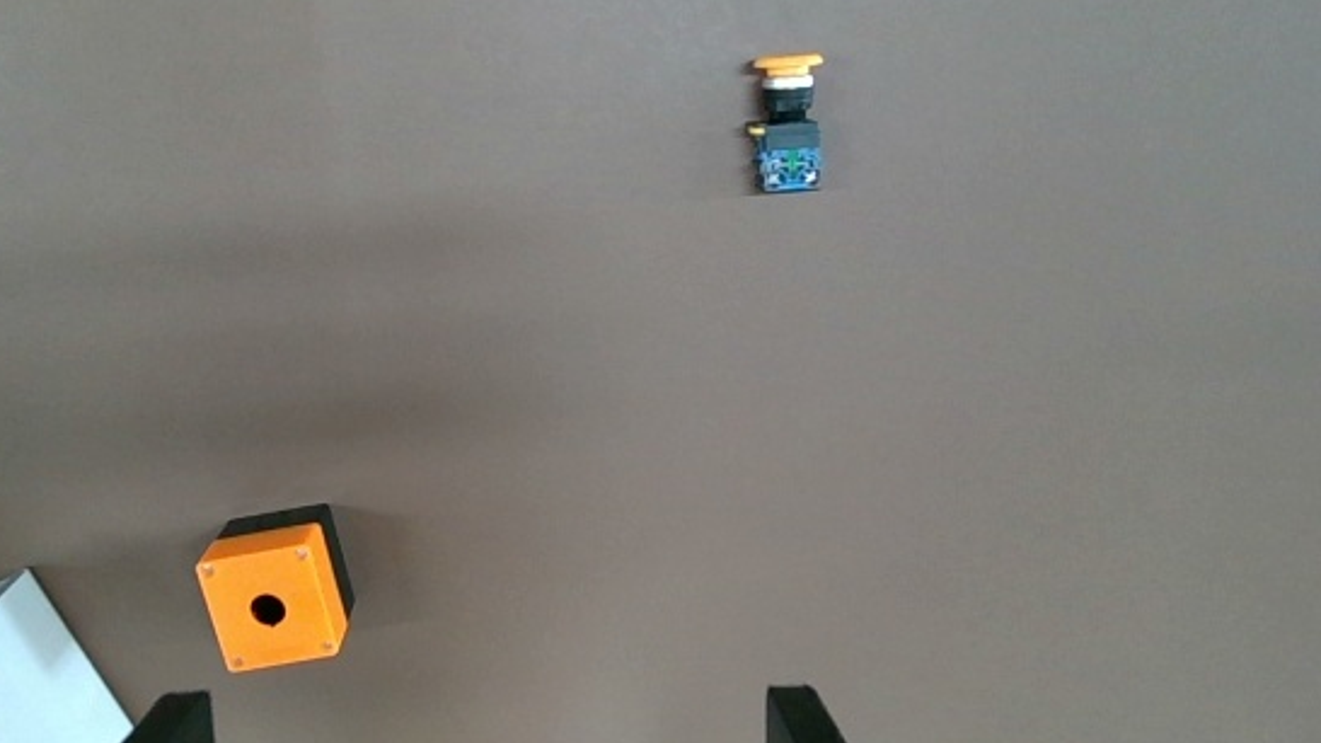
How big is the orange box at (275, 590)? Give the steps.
Actual size ≈ 9.4 cm
Edges: (263, 516), (288, 662)
Size in the image = √((288 - 263)² + (662 - 516)²) = 148 px
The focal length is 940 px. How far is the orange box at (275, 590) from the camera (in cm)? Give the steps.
Distance from the camera = focal length × actual size / size in the image = 940 × 9.4 / 148 = 59.7 cm
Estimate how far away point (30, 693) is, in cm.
58.2
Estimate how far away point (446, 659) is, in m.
0.66
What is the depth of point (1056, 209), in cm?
57.4
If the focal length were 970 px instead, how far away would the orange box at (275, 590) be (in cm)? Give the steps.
Distance from the camera = focal length × actual size / size in the image = 970 × 9.4 / 148 = 61.6 cm
